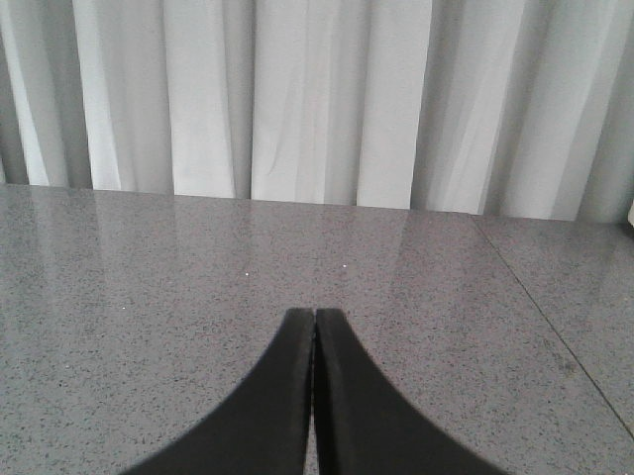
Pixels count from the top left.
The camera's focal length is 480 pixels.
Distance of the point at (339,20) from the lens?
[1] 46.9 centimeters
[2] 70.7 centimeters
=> [2]
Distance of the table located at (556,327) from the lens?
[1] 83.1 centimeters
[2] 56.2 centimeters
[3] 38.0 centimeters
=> [2]
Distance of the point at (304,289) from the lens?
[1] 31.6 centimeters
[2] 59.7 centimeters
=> [2]
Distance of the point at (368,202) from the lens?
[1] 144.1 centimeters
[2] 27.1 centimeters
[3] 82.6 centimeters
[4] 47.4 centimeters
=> [3]
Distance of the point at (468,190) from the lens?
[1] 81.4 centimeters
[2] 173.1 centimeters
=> [1]
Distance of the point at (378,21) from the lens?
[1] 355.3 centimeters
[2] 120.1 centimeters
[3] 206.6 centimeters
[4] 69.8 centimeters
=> [4]
